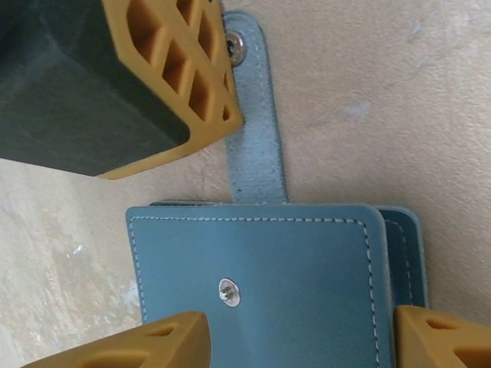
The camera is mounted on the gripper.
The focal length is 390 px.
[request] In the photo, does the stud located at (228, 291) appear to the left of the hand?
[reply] yes
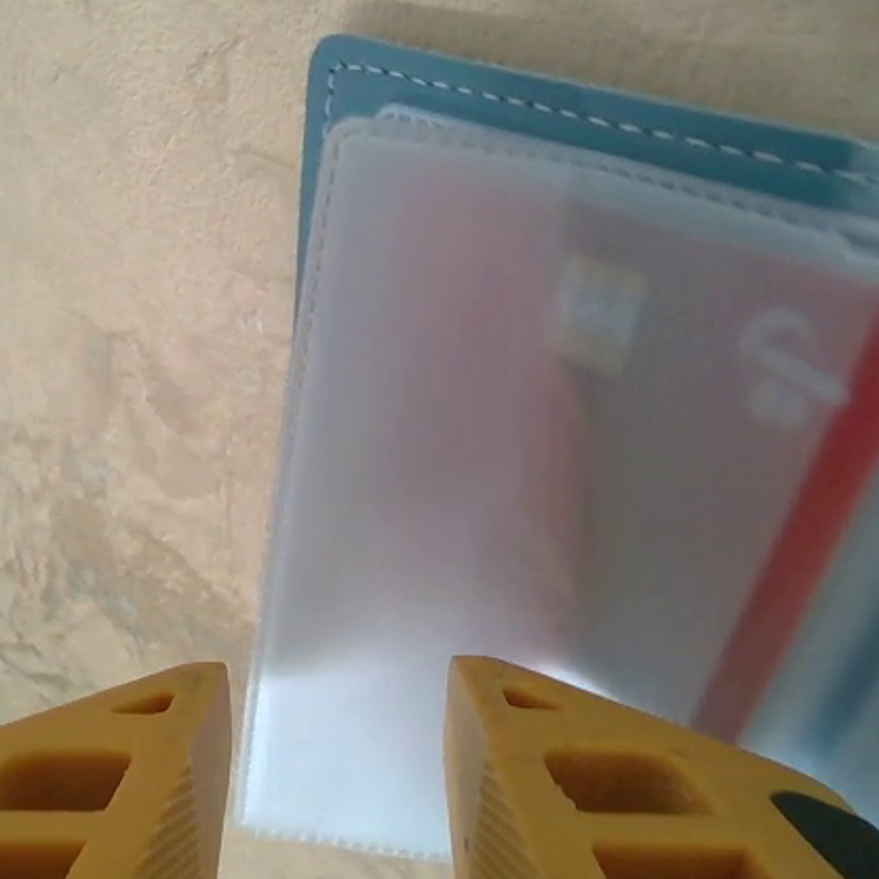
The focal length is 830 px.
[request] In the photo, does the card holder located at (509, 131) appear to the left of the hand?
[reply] no
